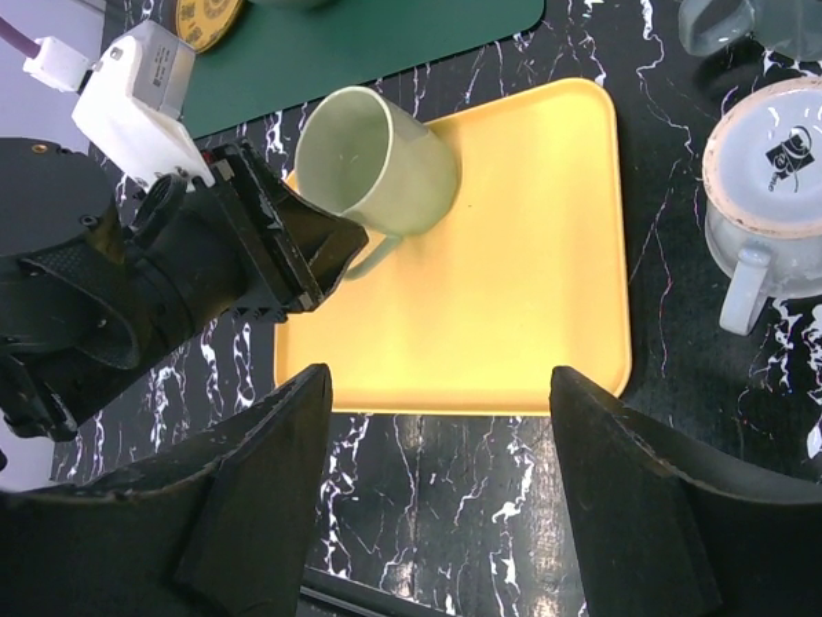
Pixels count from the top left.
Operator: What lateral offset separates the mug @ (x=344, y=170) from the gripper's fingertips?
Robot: 7.0 cm left.
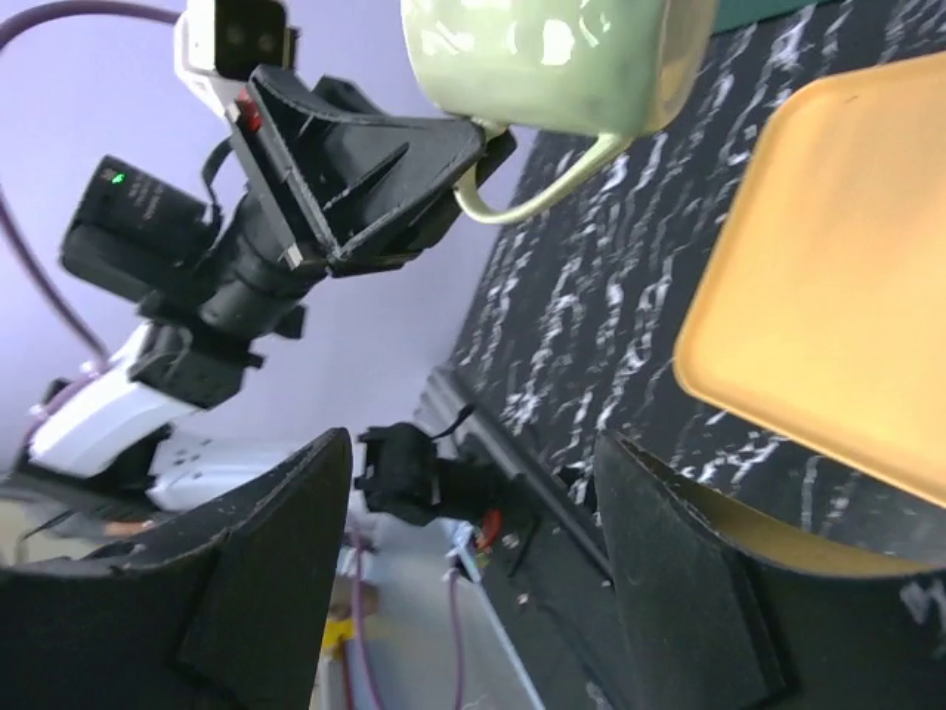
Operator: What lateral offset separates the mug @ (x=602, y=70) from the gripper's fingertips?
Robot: 3.8 cm right.
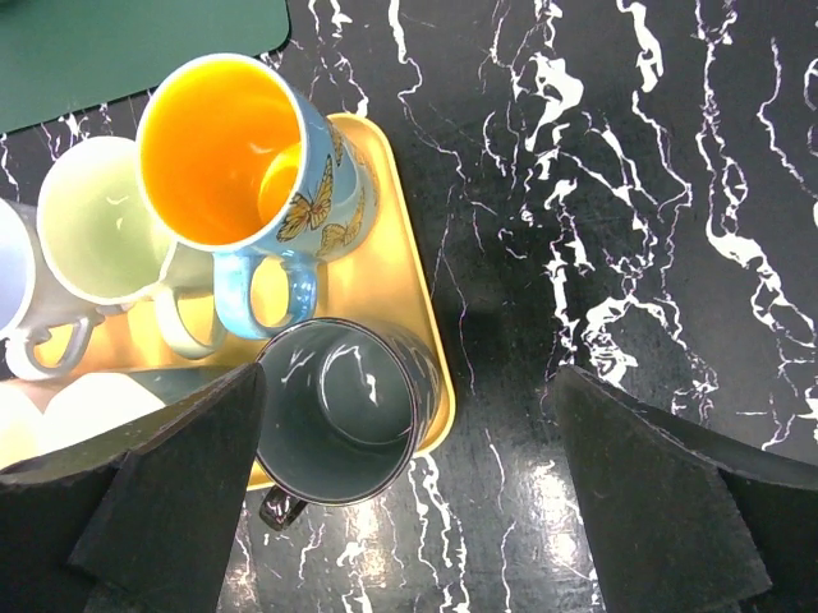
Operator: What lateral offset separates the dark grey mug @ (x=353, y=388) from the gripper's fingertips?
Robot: 3.7 cm left.
